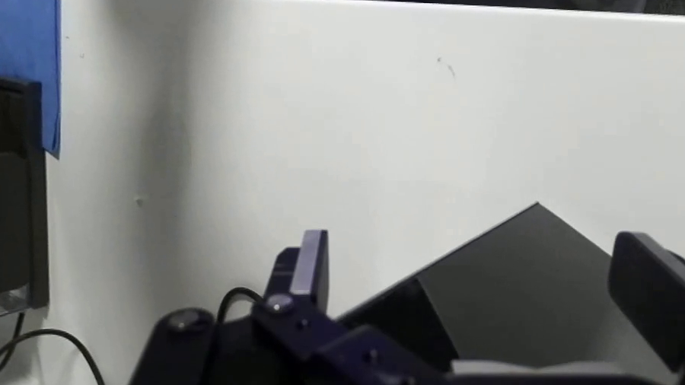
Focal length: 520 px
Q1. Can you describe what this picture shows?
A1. A black robot gripper is held over a white surface with a dark, angular box-like object between its fingers, while a blue sheet and another dark object sit at the left edge.

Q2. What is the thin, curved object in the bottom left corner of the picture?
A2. A black cable

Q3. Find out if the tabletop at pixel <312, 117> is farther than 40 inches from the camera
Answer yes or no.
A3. no

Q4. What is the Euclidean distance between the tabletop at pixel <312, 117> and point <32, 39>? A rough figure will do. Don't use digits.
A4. eighteen inches

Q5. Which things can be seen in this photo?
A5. White surface, black gripper, dark box-like object, blue sheet, black cable, dark object at left edge

